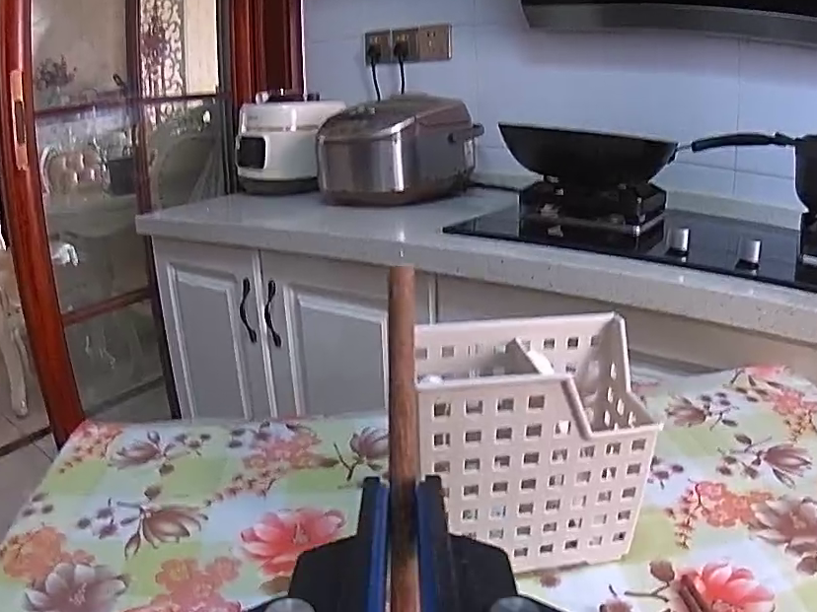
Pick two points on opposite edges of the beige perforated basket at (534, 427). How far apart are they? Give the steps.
Real size ≈ 16.1 cm
Edges: (531, 319), (547, 567)
Size in the image = sqrt((547 - 531)^2 + (567 - 319)^2) = 249 px
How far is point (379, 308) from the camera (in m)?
0.977
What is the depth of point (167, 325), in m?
1.375
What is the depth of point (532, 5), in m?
1.082
